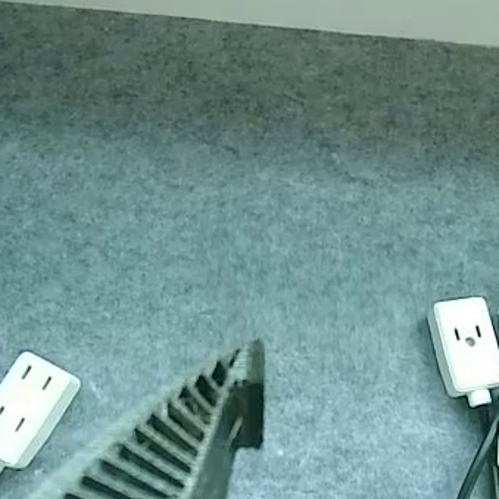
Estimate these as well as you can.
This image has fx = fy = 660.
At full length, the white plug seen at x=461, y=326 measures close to 5.4 centimetres.
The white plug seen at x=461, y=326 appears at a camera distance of 35.4 centimetres.
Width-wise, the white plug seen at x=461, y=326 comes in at 3.2 centimetres.
